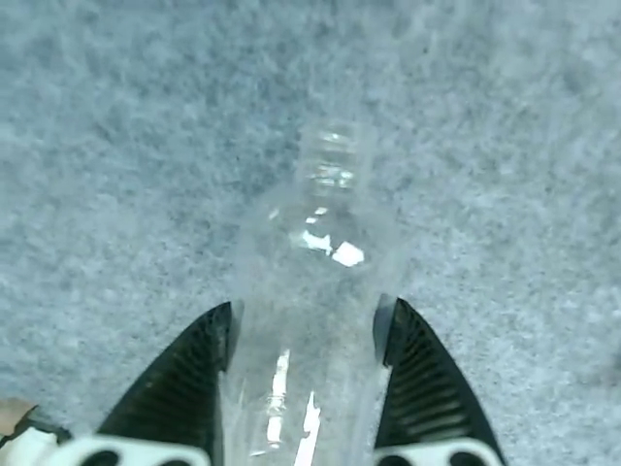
The spot at pixel (421, 266) is at a depth of 12.9 centimetres.
The estimated depth of the spot at pixel (243, 141) from the camera is 11.5 centimetres.
In this image, the depth of the spot at pixel (117, 244) is roughly 13.0 centimetres.
